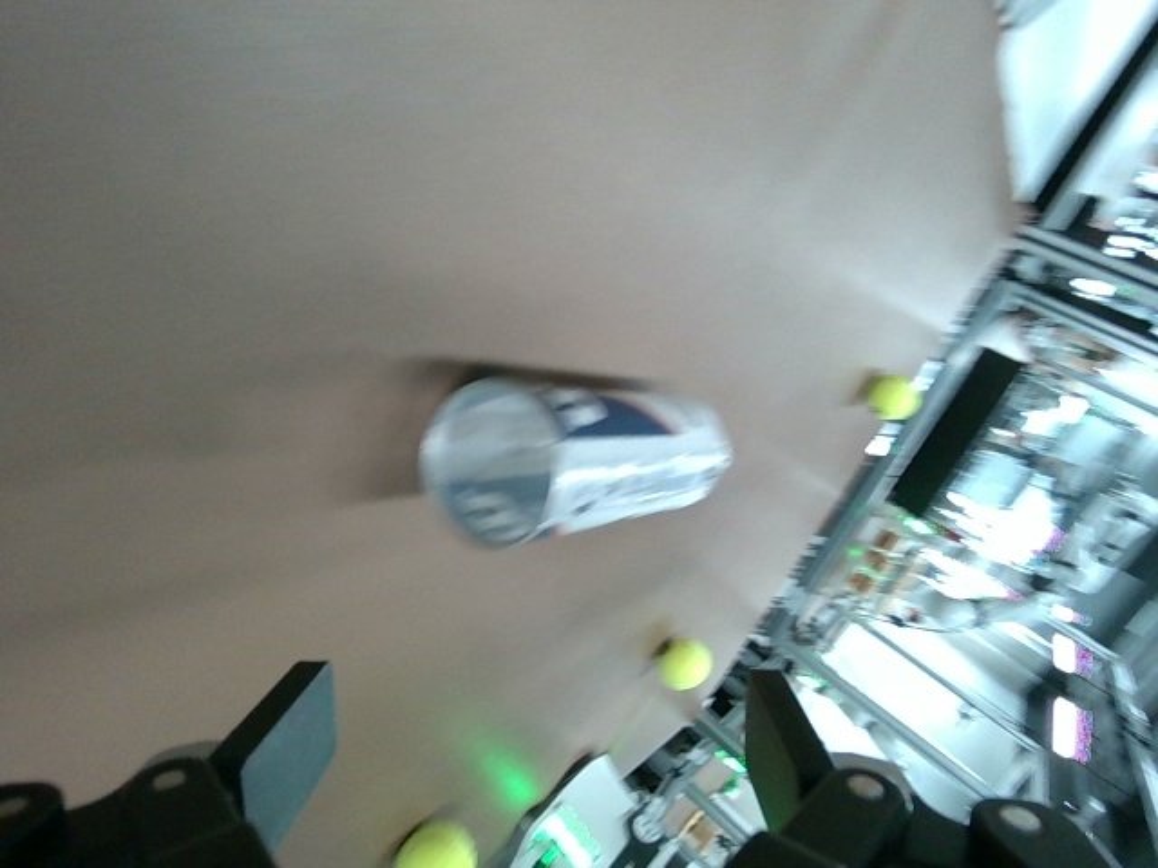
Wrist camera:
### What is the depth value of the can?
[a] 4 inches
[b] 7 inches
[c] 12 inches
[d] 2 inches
c

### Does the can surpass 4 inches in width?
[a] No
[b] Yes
a

